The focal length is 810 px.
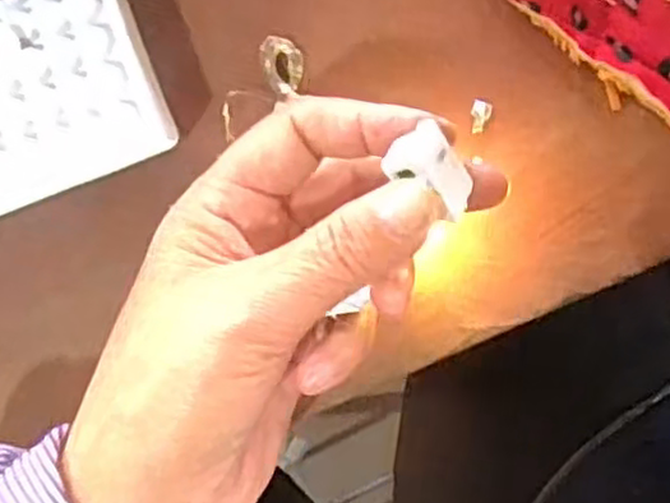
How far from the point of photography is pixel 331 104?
25.0 cm

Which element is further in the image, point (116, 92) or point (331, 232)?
point (116, 92)

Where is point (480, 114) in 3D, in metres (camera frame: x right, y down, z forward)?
(0.059, -0.055, 0.314)

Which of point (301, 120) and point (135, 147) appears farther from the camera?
point (135, 147)

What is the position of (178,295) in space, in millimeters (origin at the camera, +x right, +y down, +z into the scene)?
(-43, 12, 237)

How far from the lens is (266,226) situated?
25.7cm

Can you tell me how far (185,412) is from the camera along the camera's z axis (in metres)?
0.229

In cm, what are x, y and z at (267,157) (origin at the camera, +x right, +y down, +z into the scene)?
(-2.0, -2.9, 25.2)

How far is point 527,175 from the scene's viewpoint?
310 mm

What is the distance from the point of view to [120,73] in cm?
30.1

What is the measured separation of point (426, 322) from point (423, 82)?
3.77 inches

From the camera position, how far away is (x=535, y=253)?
0.307m

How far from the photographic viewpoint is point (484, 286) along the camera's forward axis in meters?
0.308

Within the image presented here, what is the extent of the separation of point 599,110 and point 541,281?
0.237ft

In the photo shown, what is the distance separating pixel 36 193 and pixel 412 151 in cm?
15.2

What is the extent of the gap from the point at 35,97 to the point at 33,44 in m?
0.020

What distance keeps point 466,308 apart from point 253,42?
13.7cm

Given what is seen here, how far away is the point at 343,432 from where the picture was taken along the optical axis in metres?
1.045

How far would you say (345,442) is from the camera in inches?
41.05

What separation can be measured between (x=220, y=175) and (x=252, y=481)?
0.094 meters
